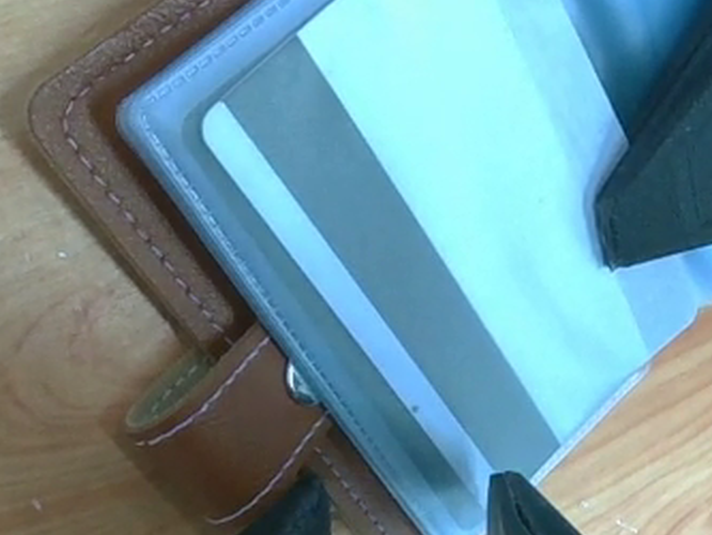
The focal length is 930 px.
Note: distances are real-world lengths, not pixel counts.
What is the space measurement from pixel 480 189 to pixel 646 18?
4.0cm

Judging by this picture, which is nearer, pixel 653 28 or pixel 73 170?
pixel 73 170

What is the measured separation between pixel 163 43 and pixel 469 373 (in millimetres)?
66

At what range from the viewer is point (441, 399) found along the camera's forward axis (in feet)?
0.47

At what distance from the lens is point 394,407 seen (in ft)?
0.46

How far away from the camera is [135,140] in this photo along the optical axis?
0.12 m

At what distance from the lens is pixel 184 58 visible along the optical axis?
0.12m

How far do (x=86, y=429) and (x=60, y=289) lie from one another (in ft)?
0.07

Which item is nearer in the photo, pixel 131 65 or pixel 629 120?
pixel 131 65

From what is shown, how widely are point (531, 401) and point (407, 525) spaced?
3.0 centimetres

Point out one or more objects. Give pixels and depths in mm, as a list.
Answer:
- credit card [424,236]: 136 mm
- card holder [103,172]: 123 mm
- short snap strap [221,429]: 129 mm

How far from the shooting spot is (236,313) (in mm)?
133

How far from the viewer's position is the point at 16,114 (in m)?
0.12

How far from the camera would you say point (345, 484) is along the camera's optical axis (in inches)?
5.73

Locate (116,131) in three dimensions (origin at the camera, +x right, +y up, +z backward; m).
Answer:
(-0.030, 0.017, -0.122)

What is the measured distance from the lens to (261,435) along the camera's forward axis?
13.2 cm

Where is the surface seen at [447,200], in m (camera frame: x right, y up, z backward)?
(0.014, 0.009, -0.136)
